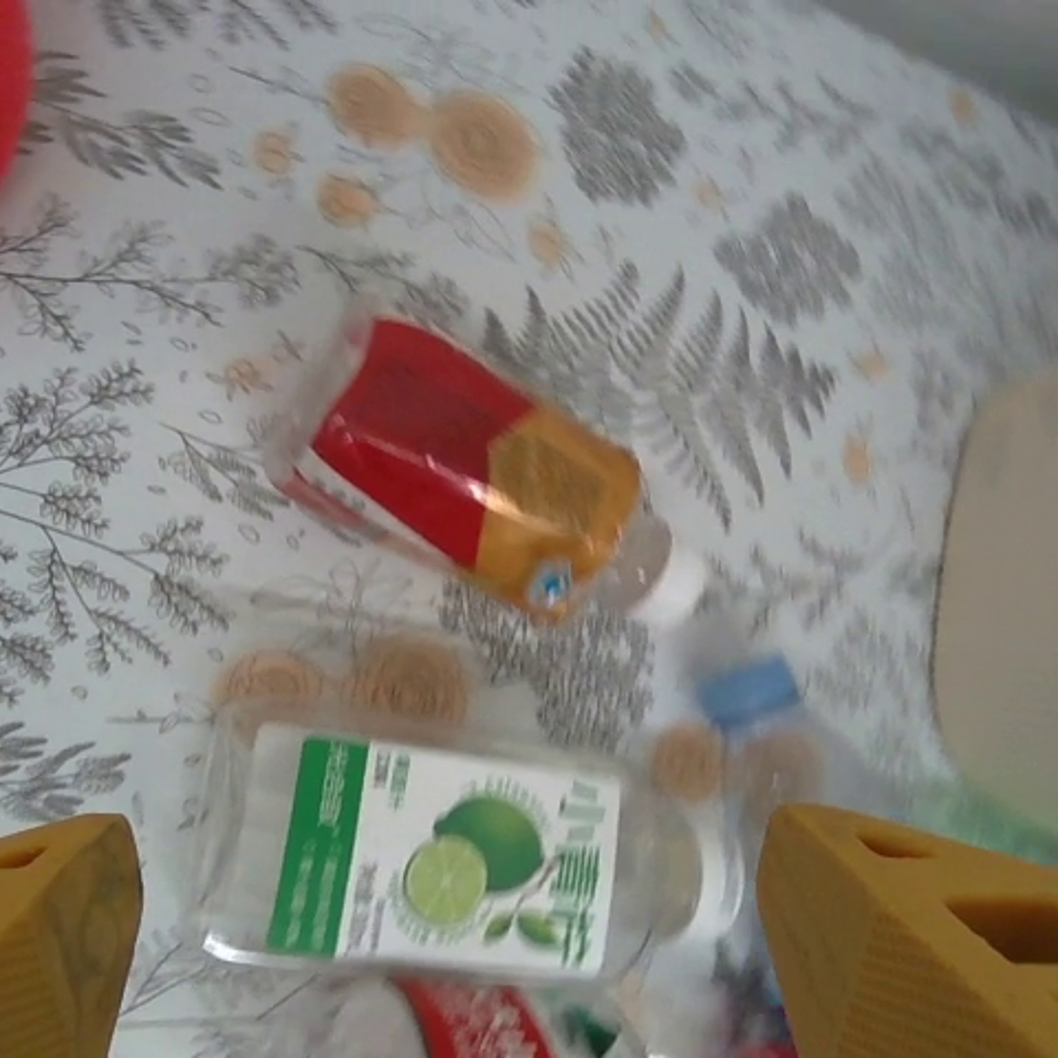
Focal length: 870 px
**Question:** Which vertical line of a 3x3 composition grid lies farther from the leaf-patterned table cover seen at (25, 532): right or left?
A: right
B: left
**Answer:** A

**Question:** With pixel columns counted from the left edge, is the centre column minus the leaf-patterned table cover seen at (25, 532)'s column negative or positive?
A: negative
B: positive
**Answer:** B

